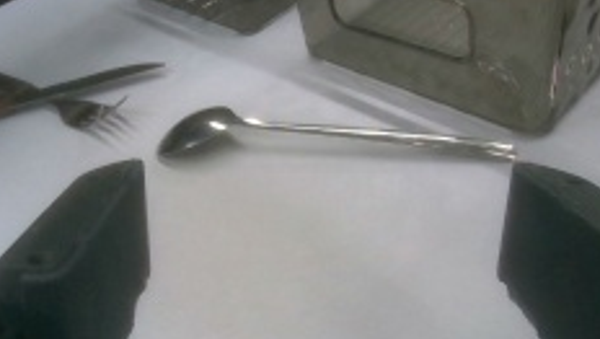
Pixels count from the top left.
Q1. What's the depth of the spoon at (296,128) in this frame?
A1. 29.1 cm

Q2. What's the depth of the point at (417,65) in this frame?
A2. 27.9 cm

Q3. What's the depth of the point at (96,252) in this frame?
A3. 7.5 cm

